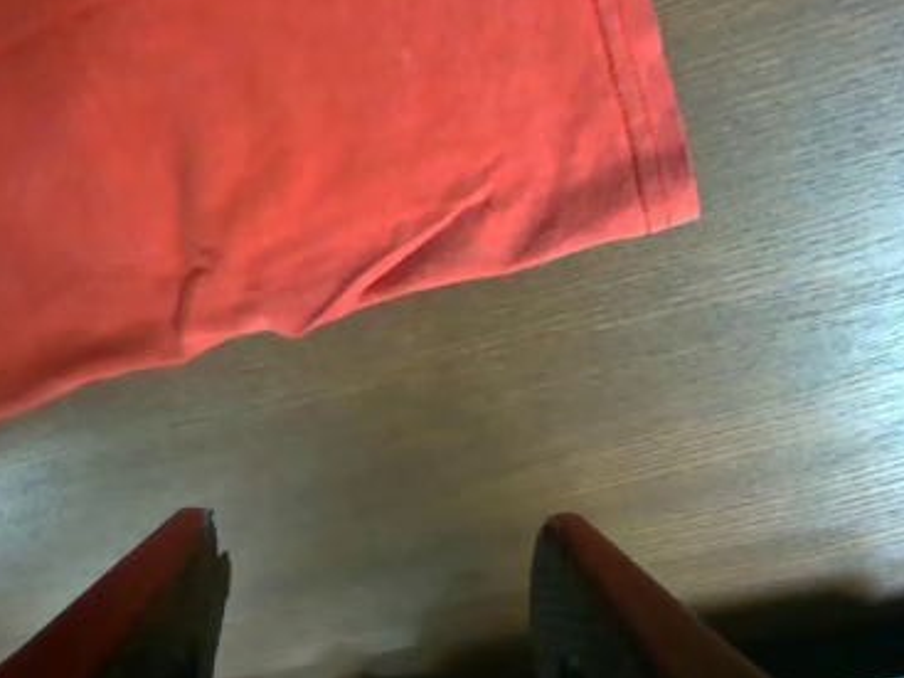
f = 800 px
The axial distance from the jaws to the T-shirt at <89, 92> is 19.0 centimeters.
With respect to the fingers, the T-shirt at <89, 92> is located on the left.
